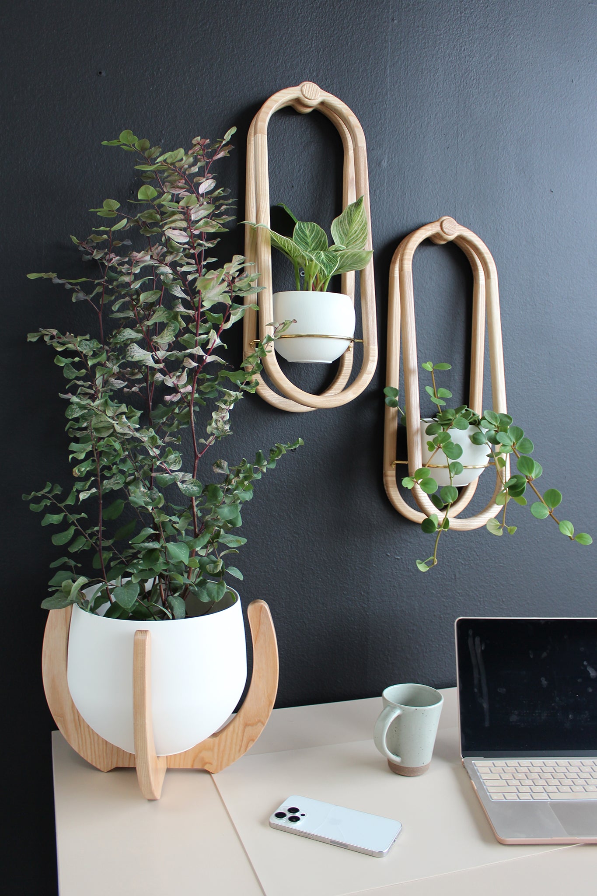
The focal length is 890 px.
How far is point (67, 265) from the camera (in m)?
1.133
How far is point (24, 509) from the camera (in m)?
1.134
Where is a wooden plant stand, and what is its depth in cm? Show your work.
Location: (261, 250)
Edge pixels: (301, 86), (312, 408)
Span in the image = sqrt((312 - 301)^2 + (408 - 86)^2) = 322 px
Actual span: about 43.7 cm
Distance from the camera = focal length * actual span / span in the image = 890 * 43.7 / 322 = 120.8 cm
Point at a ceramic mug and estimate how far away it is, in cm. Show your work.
Location: (408, 726)
Edge pixels: (402, 774), (413, 684)
Span in the image = sqrt((413 - 402)^2 + (774 - 684)^2) = 91 px
Actual span: about 11.0 cm
Distance from the camera = focal length * actual span / span in the image = 890 * 11.0 / 91 = 107.6 cm
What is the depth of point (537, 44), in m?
1.390
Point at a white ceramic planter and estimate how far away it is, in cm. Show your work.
Location: (176, 676)
Edge pixels: (68, 679), (245, 672)
Span in the image = sqrt((245 - 68)^2 + (679 - 672)^2) = 177 px
Actual span: about 19.7 cm
Distance from the camera = focal length * actual span / span in the image = 890 * 19.7 / 177 = 99.1 cm
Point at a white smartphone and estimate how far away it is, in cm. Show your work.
Location: (336, 825)
Edge pixels: (273, 812), (396, 838)
Span in the image = sqrt((396 - 273)^2 + (838 - 812)^2) = 126 px
Actual span: about 13.6 cm
Distance from the camera = focal length * actual span / span in the image = 890 * 13.6 / 126 = 96.1 cm
